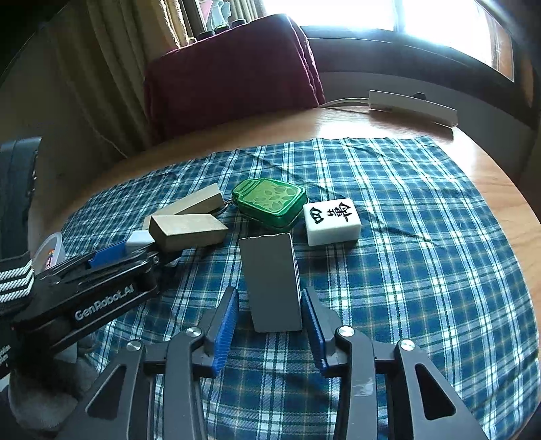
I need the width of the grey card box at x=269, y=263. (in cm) 3.0 cm.
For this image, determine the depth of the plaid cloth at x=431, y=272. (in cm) 11.6 cm.
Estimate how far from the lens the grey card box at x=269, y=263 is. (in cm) 11.2 cm.
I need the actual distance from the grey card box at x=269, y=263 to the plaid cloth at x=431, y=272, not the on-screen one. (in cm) 11.7 cm.
